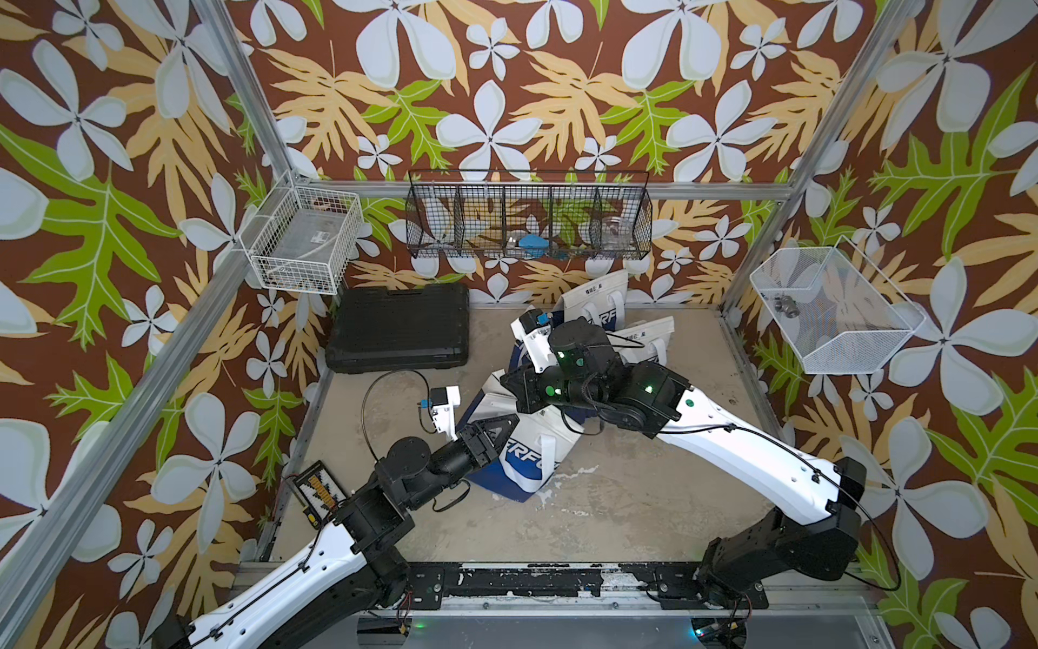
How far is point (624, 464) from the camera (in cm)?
92.1
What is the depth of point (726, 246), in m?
1.10
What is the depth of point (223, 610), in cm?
44.8
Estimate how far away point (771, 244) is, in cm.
105.7
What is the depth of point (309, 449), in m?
0.95
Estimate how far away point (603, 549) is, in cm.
80.8
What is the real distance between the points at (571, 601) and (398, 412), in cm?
56.7
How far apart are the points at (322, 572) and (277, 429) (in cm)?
53.3
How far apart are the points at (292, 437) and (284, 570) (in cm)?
57.5
